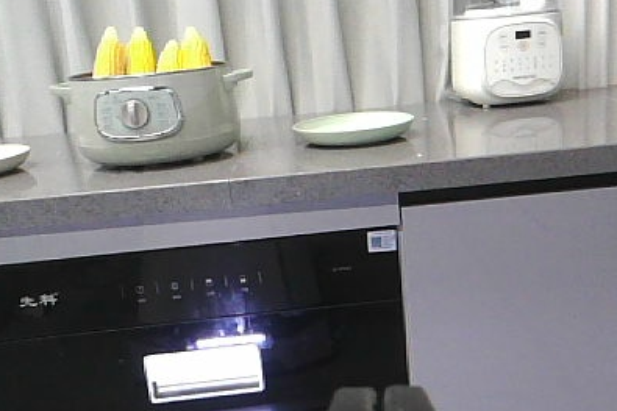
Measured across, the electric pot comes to 5.0 in.
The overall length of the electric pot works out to 9.9 in.
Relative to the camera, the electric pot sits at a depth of 43.1 in.
